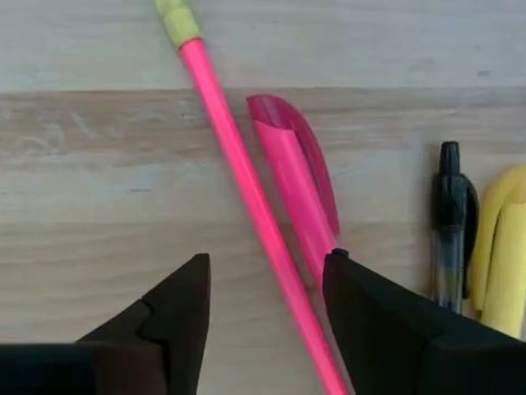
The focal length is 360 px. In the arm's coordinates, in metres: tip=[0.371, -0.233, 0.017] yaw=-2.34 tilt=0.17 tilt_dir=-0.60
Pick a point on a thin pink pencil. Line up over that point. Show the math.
Thin pink pencil: at (243, 188)
Spot straight below the gripper: (259, 243)
Gap right in the picture: about -0.005 m
Gap up in the picture: about 0.021 m
Picture right, in the arm's axes = (cos(yaw), sin(yaw)) = (cos(-2.34), sin(-2.34)) = (-0.696, -0.718)
Picture up, in the arm's axes = (-sin(yaw), cos(yaw)) = (0.718, -0.696)
Move = gap right * picture right + gap up * picture up = -0.005 * (-0.696, -0.718) + 0.021 * (0.718, -0.696) = (0.019, -0.011) m
Target = tip + move = (0.371, -0.233) + (0.019, -0.011) = (0.390, -0.244) m
Distance to move = sqrt(0.019^2 + (-0.011)^2) = 0.022 m
Lined up before moving (within 0.02 m)? 0.022 >= 0.02, so no
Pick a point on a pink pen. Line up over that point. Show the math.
Pink pen: at (298, 175)
Spot straight below the gripper: (259, 243)
Gap right in the picture: about 0.014 m
Gap up in the picture: about 0.026 m
Picture right, in the arm's axes = (cos(yaw), sin(yaw)) = (cos(-2.34), sin(-2.34)) = (-0.696, -0.718)
Picture up, in the arm's axes = (-sin(yaw), cos(yaw)) = (0.718, -0.696)
Move = gap right * picture right + gap up * picture up = 0.014 * (-0.696, -0.718) + 0.026 * (0.718, -0.696) = (0.009, -0.028) m
Target = tip + move = (0.371, -0.233) + (0.009, -0.028) = (0.380, -0.261) m
Distance to move = sqrt(0.009^2 + (-0.028)^2) = 0.029 m
Lined up before moving (within 0.02 m)? 0.029 >= 0.02, so no
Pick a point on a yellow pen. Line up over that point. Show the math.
Yellow pen: at (511, 252)
Spot straight below the gripper: (259, 243)
Gap right in the picture: about 0.087 m
Gap up in the picture: about -0.001 m
Picture right, in the arm's axes = (cos(yaw), sin(yaw)) = (cos(-2.34), sin(-2.34)) = (-0.696, -0.718)
Picture up, in the arm's axes = (-sin(yaw), cos(yaw)) = (0.718, -0.696)
Move = gap right * picture right + gap up * picture up = 0.087 * (-0.696, -0.718) + (-0.001) * (0.718, -0.696) = (-0.061, -0.062) m
Target = tip + move = (0.371, -0.233) + (-0.061, -0.062) = (0.310, -0.295) m
Distance to move = sqrt((-0.061)^2 + (-0.062)^2) = 0.087 m
Lined up before moving (within 0.02 m)? 0.087 >= 0.02, so no
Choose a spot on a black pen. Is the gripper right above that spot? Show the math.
Black pen: at (452, 237)
Spot straight below the gripper: (259, 243)
Gap right in the picture: about 0.069 m
Gap up in the picture: about 0.004 m
Picture right, in the arm's axes = (cos(yaw), sin(yaw)) = (cos(-2.34), sin(-2.34)) = (-0.696, -0.718)
Picture up, in the arm's axes = (-sin(yaw), cos(yaw)) = (0.718, -0.696)
Move = gap right * picture right + gap up * picture up = 0.069 * (-0.696, -0.718) + 0.004 * (0.718, -0.696) = (-0.045, -0.052) m
Target = tip + move = (0.371, -0.233) + (-0.045, -0.052) = (0.326, -0.285) m
Distance to move = sqrt((-0.045)^2 + (-0.052)^2) = 0.069 m
Lined up (within 0.02 m)? 0.069 >= 0.02, so no
